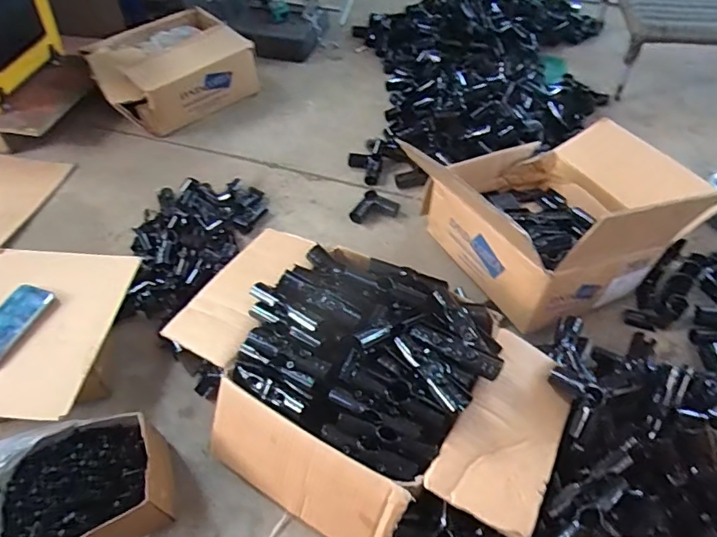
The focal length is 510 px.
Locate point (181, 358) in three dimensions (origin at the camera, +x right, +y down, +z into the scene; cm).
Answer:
(-30.2, 15.3, 88.3)

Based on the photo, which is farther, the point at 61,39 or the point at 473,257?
the point at 61,39

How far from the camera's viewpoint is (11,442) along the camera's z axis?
0.711 metres

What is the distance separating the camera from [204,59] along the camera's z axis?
129.7cm

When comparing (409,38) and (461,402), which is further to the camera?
(409,38)

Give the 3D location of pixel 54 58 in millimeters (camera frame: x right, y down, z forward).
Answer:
(-833, -576, 1430)

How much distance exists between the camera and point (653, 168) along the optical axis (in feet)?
3.293

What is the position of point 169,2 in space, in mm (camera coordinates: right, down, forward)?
(-671, -945, 1843)

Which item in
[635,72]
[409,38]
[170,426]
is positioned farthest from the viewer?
[409,38]

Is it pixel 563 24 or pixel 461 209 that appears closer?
pixel 461 209

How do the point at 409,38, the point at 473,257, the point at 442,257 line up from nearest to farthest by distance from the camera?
1. the point at 473,257
2. the point at 442,257
3. the point at 409,38

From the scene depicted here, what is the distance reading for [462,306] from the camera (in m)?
0.777

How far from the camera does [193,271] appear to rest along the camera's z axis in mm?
960

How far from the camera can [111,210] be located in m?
1.167

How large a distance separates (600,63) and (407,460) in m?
1.296

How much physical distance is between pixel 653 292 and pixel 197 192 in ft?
3.066

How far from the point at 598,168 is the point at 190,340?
0.853 m

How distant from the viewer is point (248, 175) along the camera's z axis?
118.5 centimetres

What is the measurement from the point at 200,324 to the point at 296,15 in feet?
3.711

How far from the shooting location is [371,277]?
2.540 ft

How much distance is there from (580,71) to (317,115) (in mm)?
743

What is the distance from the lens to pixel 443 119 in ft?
3.886

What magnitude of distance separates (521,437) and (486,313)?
0.187 meters
